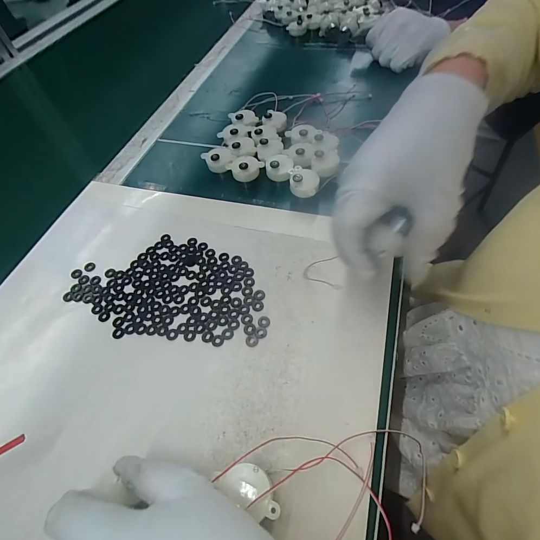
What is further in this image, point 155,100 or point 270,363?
point 155,100

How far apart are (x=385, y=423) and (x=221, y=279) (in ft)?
0.603

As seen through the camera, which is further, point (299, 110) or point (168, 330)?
point (299, 110)

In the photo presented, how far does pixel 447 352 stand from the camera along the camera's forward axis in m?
0.261

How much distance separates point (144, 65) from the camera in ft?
3.311

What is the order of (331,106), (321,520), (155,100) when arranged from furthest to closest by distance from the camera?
1. (155,100)
2. (331,106)
3. (321,520)

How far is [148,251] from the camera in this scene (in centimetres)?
33.4

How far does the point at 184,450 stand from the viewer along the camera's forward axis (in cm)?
22.7

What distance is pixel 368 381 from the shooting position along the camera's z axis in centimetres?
24.7

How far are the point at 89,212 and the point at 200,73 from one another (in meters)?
0.329

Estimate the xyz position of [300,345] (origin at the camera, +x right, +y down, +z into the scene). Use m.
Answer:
(0.025, 0.063, 0.264)

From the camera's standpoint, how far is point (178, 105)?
1.611ft

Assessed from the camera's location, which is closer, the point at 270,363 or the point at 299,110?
the point at 270,363

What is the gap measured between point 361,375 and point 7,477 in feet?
0.886

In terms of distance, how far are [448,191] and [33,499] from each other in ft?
1.144

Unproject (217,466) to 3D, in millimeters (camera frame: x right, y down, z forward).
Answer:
(-37, 138, 221)

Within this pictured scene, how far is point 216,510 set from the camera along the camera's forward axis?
15.7cm

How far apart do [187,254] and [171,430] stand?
0.542 ft

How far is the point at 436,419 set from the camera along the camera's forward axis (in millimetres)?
278

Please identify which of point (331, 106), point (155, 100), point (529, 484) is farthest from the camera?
point (155, 100)

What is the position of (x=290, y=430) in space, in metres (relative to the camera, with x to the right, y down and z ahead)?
(0.015, 0.116, 0.227)

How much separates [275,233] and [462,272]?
0.578 ft

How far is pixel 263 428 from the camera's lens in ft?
0.759
